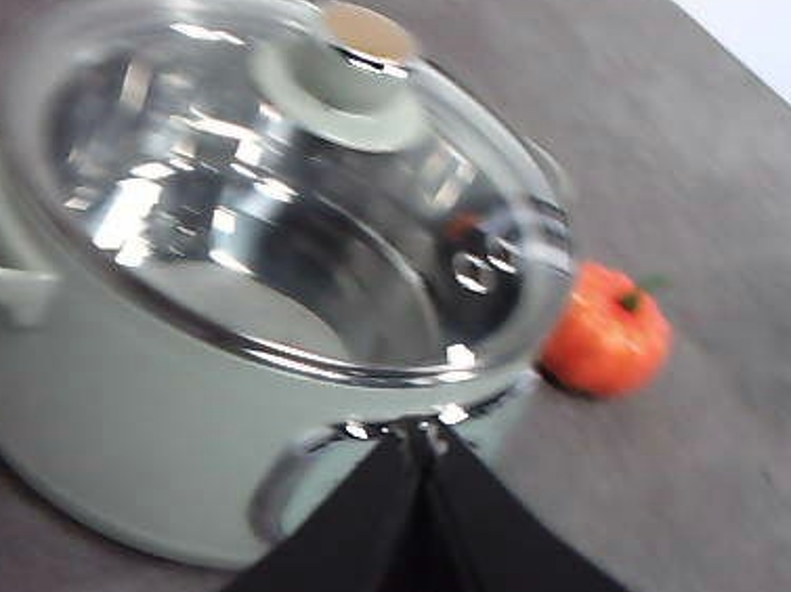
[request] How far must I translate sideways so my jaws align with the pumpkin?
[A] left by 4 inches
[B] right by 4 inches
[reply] [B] right by 4 inches
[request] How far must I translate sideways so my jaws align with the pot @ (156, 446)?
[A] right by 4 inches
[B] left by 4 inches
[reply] [B] left by 4 inches
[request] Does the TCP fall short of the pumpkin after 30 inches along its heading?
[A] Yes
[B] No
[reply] [B] No
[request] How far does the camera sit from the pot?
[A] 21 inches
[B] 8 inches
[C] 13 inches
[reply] [C] 13 inches
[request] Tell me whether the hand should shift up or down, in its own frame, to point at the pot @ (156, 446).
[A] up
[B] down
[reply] [B] down
